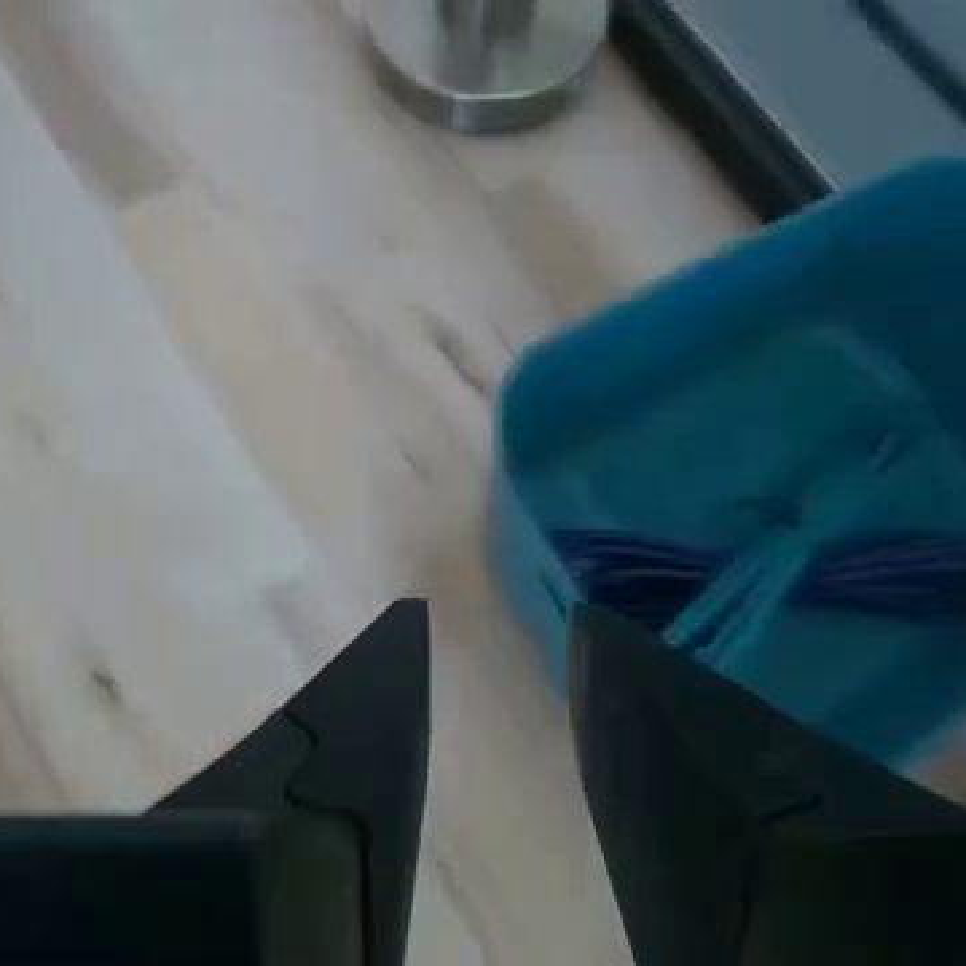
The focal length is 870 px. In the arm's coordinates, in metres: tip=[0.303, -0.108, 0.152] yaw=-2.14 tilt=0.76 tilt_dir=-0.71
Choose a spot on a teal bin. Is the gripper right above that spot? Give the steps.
Teal bin: at (873, 312)
Where the gripper would land: (378, 756)
Error right in the image ≈ 0.173 m
Error up in the image ≈ 0.154 m
Image right, in the arm's axes = (cos(yaw), sin(yaw)) = (cos(-2.14), sin(-2.14)) = (-0.539, -0.842)
Image up, in the arm's axes = (-sin(yaw), cos(yaw)) = (0.842, -0.539)
Move = error right · image right + error up · image up = 0.173 · (-0.539, -0.842) + 0.154 · (0.842, -0.539) = (0.036, -0.229) m
Target = tip + move = (0.303, -0.108) + (0.036, -0.229) = (0.339, -0.337) m
Distance to move = √(0.036² + (-0.229)²) = 0.232 m
Lined up (within 0.02 m)? 0.232 ≥ 0.02, so no
